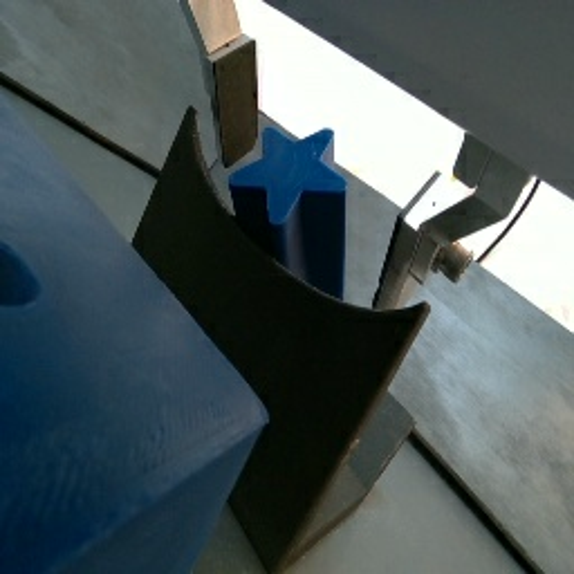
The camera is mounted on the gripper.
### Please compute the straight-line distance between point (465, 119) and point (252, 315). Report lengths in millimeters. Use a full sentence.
From point (465, 119) to point (252, 315) it is 76mm.

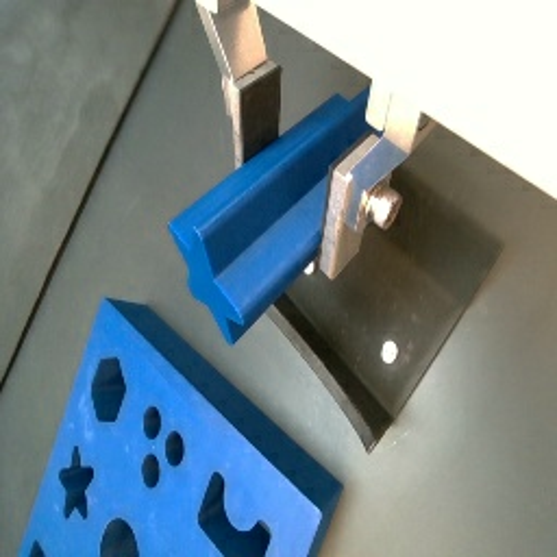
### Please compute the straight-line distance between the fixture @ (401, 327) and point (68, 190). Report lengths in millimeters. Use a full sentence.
From the fixture @ (401, 327) to point (68, 190) it is 381mm.

